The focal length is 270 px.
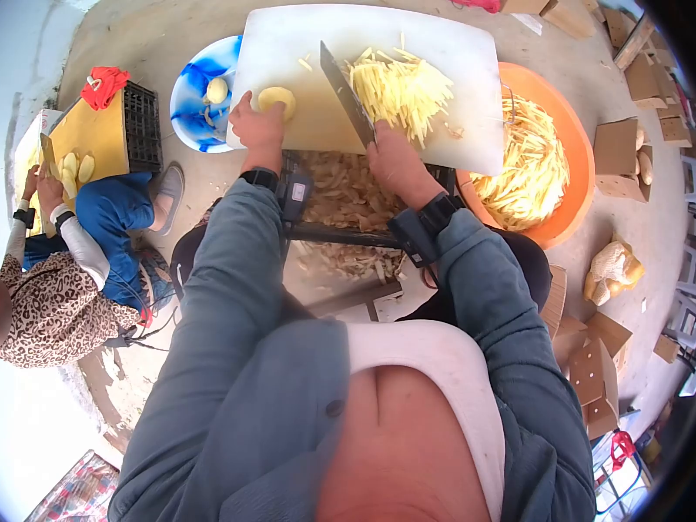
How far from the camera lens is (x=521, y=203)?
58.2cm

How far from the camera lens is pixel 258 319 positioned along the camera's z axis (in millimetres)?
273

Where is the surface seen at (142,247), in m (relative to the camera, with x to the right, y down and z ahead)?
(-0.762, -0.045, 0.781)

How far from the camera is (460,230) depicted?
290 mm

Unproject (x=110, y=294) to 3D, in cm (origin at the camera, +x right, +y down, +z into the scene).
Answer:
(-62.0, 9.7, 49.4)

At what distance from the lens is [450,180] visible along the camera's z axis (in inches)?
18.89

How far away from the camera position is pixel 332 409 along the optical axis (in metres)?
0.168

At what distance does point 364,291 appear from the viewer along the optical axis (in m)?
0.796

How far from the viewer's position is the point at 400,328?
0.256 meters

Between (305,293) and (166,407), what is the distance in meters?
0.675

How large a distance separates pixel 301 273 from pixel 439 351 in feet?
2.036

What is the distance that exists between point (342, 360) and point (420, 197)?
0.679ft

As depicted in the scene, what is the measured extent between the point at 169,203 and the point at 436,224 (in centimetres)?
79.0

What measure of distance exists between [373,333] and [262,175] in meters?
0.234

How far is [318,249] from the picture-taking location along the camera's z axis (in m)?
0.782

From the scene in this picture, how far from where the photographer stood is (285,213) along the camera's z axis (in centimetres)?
33.8

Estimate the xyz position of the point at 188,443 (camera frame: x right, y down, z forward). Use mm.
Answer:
(-99, 122, 121)
